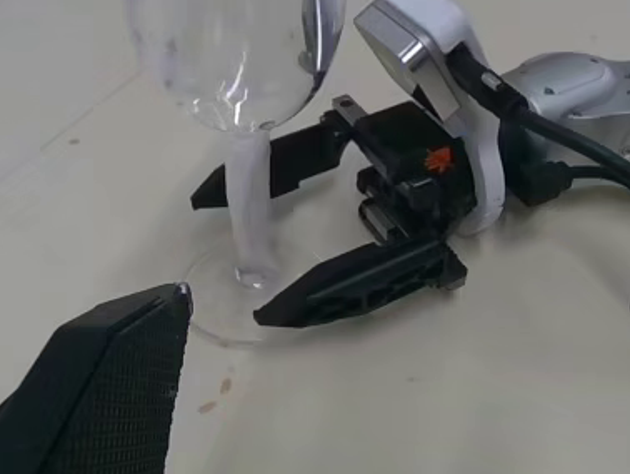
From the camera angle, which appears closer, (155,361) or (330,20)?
(155,361)

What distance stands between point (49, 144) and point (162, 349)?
33.9 centimetres

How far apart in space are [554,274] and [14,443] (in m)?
0.265

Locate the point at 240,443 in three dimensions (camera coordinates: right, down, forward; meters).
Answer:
(-0.026, 0.073, 0.236)

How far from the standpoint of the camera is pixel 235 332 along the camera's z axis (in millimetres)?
273

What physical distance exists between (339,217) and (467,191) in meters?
0.077

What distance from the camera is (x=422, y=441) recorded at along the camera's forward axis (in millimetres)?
233

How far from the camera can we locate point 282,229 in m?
0.322

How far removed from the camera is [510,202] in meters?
0.330

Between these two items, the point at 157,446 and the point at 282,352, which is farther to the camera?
the point at 282,352

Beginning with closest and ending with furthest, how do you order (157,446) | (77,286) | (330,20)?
1. (157,446)
2. (330,20)
3. (77,286)

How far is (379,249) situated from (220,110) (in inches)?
3.40

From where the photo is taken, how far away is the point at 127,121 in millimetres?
412

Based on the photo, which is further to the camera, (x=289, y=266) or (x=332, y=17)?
(x=289, y=266)

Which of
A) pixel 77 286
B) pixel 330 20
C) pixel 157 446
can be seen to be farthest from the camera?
pixel 77 286

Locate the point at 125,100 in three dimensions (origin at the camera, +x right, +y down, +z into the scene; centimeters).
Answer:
(-12.1, -8.8, 43.4)

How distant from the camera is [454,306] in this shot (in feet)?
0.917

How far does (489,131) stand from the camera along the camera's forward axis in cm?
25.4

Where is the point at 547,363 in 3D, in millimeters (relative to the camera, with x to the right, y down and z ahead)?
(92, 50, 255)

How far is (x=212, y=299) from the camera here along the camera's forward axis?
11.30 inches

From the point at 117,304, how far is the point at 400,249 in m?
0.180

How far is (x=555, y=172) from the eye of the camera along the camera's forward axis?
0.280 m

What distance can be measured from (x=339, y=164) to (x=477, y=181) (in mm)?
86
